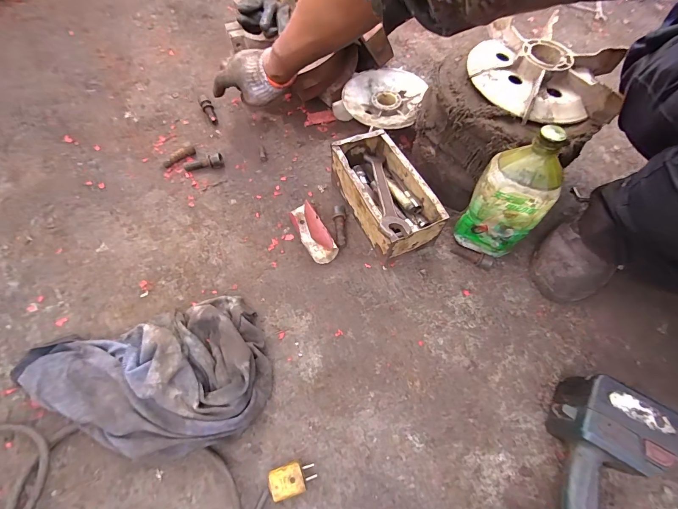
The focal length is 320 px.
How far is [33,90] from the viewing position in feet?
2.189

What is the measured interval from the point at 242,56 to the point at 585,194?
0.666 meters

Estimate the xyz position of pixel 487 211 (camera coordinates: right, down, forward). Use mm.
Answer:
(205, -60, 440)

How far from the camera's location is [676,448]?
350 millimetres

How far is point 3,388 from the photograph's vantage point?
0.424 meters

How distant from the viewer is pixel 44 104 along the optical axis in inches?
25.53

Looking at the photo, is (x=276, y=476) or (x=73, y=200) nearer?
(x=276, y=476)

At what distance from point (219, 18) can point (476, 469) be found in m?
1.071

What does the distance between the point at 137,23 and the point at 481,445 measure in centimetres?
111.6

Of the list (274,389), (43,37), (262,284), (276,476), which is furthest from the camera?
(43,37)

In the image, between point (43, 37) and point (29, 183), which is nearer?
point (29, 183)

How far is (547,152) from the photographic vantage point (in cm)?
37.0

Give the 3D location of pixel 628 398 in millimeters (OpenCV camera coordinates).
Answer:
(334, 166, 369)

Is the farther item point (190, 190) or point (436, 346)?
point (190, 190)

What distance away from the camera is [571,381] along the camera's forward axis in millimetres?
416

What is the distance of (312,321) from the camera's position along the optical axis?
18.79 inches

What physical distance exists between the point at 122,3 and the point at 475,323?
1101 mm

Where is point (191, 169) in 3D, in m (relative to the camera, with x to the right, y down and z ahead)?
(-0.278, -0.159, 0.602)

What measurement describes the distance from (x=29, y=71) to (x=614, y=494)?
126.1cm

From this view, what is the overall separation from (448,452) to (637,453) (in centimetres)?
19.8

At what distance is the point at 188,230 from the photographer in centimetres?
54.6

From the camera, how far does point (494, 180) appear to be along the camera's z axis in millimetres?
407

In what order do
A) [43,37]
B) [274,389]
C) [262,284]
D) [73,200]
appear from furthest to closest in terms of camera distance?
[43,37] → [73,200] → [262,284] → [274,389]
